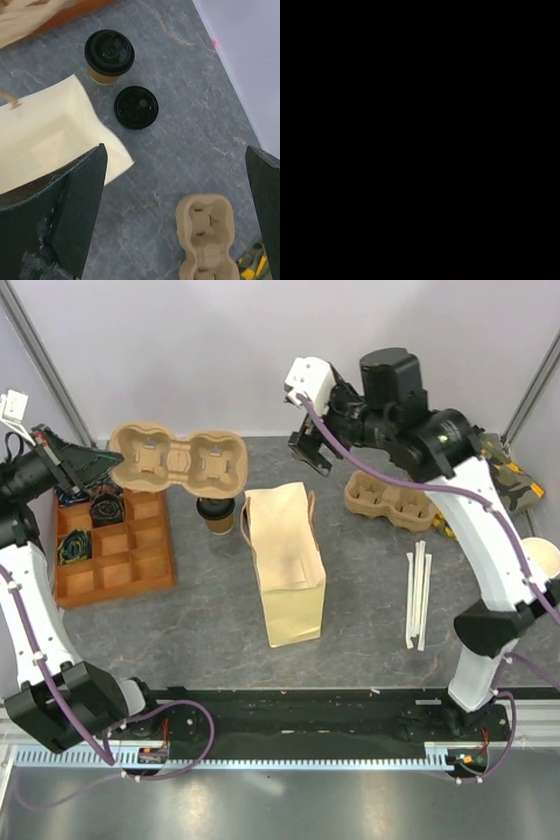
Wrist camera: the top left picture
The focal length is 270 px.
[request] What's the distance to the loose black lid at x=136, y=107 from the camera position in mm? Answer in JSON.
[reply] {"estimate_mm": 560}
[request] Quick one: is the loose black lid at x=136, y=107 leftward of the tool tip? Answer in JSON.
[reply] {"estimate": true}
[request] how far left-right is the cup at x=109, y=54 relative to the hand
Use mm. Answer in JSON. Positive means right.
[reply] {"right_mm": -120}
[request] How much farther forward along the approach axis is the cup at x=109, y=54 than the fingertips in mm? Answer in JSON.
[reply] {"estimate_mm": 309}
